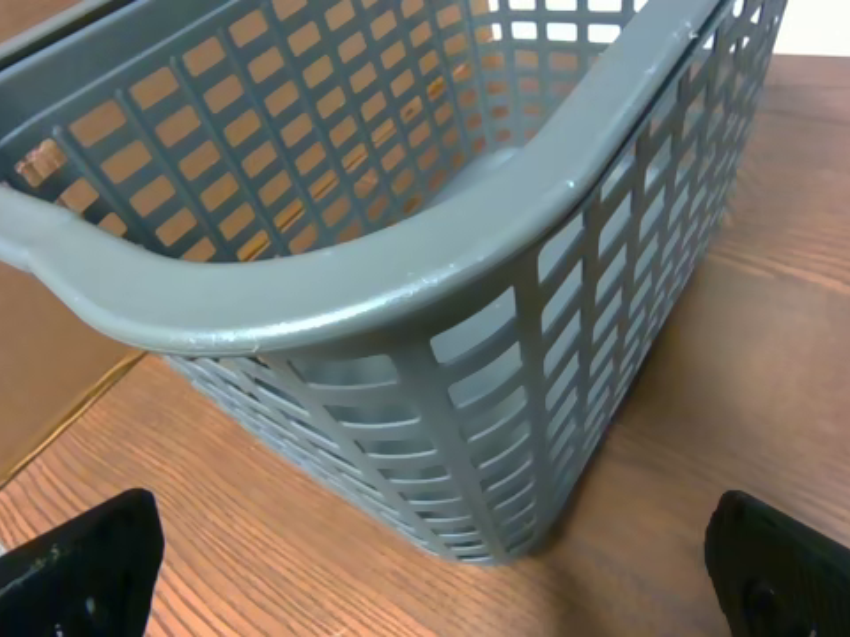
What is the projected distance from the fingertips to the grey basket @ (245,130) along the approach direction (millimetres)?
317 mm
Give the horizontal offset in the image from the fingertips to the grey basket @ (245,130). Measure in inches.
Left by 4.7 in
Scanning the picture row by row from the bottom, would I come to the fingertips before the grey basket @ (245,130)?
Yes
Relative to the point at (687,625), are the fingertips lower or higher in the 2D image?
Higher
